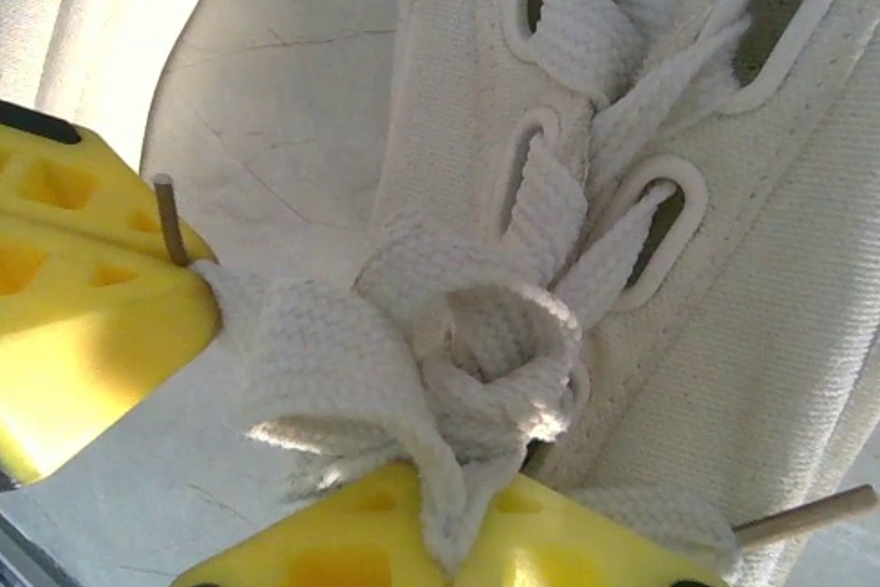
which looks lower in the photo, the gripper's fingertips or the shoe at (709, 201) The gripper's fingertips.
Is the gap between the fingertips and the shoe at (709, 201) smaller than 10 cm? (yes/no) Yes.
